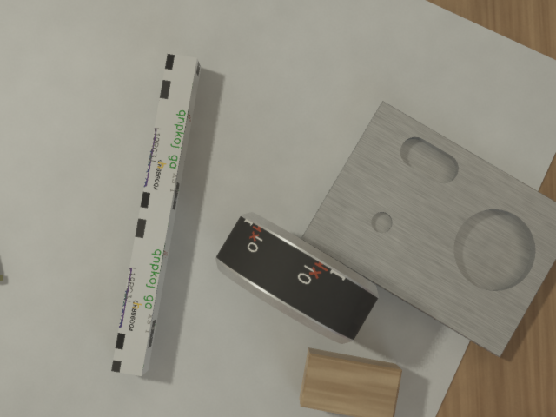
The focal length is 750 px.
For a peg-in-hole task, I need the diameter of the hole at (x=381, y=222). 1.2 centimetres
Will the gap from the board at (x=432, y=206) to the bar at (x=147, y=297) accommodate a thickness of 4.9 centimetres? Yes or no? yes
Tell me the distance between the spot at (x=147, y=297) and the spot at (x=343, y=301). 11.9 centimetres
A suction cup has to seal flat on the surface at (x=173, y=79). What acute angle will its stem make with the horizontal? 90 degrees
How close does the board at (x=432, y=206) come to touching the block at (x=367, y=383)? 3.4 centimetres
